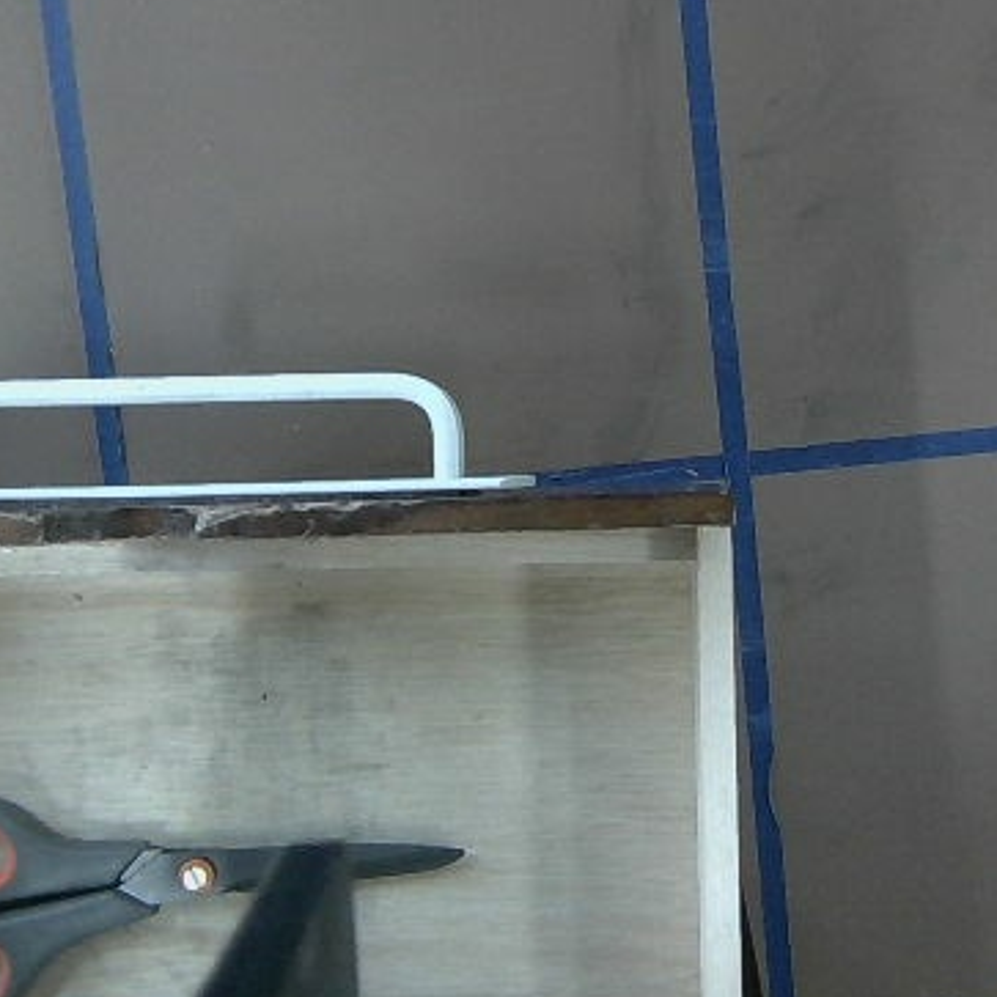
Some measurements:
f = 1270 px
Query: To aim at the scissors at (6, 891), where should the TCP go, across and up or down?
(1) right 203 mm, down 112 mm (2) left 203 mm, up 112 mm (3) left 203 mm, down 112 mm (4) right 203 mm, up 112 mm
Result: 3
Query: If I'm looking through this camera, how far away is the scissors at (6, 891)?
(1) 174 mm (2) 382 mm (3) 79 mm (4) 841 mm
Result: 2
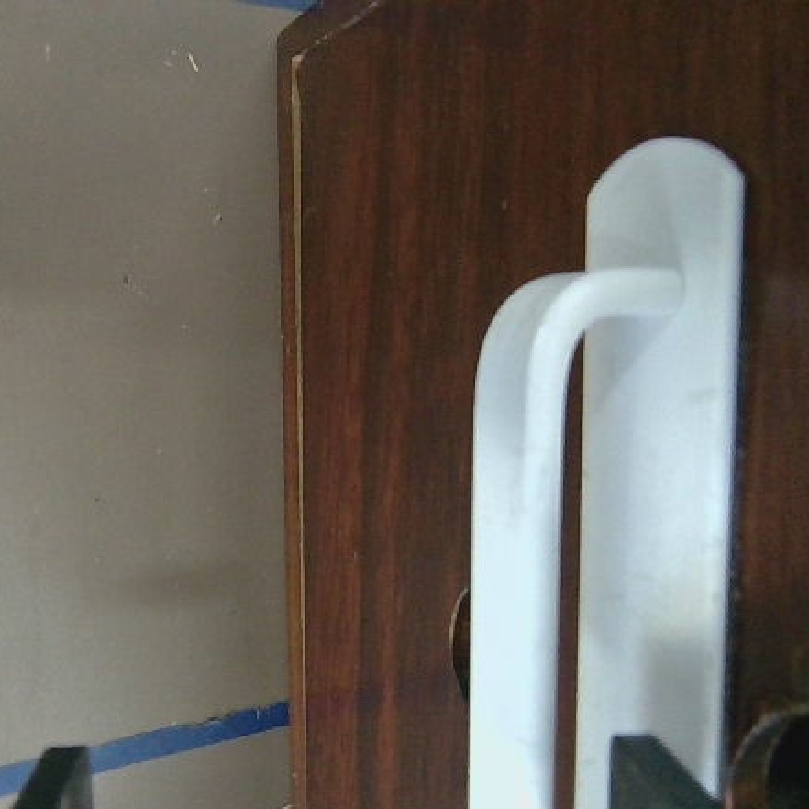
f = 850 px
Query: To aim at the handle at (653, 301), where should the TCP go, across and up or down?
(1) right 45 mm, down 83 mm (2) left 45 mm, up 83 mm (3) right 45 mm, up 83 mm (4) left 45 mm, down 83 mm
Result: 3
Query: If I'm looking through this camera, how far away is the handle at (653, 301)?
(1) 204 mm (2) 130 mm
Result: 2
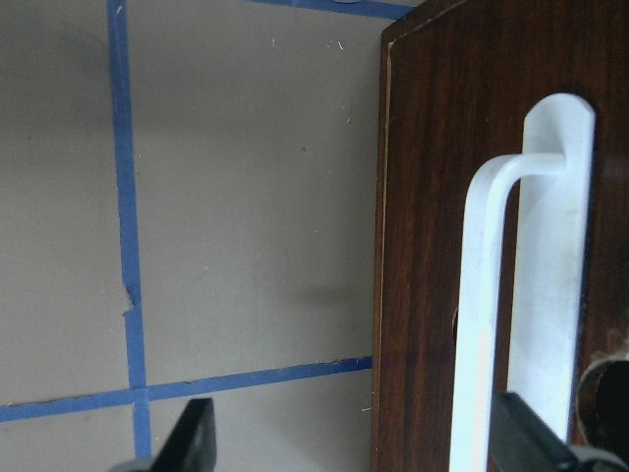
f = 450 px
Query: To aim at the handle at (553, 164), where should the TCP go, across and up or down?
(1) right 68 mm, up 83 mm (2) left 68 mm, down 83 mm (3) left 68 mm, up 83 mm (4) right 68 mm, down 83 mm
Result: 1
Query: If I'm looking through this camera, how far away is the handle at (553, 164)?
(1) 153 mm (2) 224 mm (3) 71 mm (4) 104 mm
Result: 1
